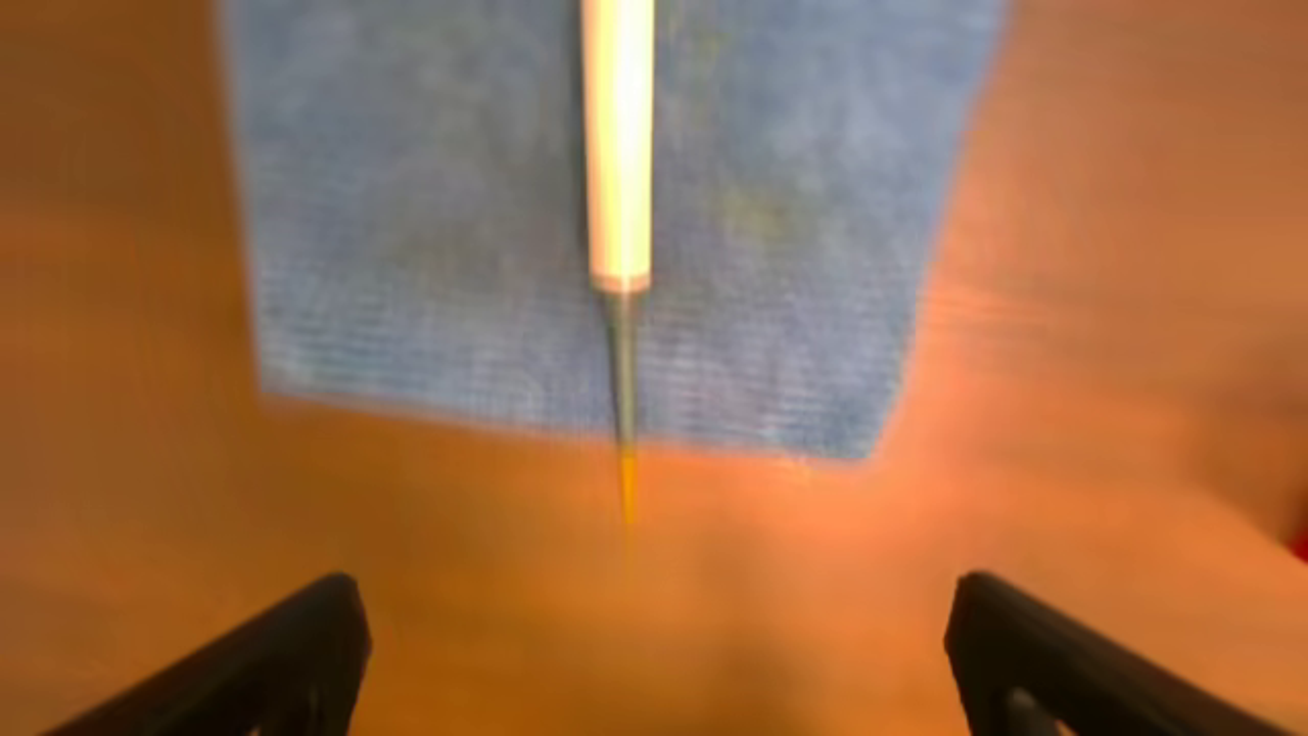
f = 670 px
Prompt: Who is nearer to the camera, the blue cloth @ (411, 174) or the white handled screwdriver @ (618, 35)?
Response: The white handled screwdriver

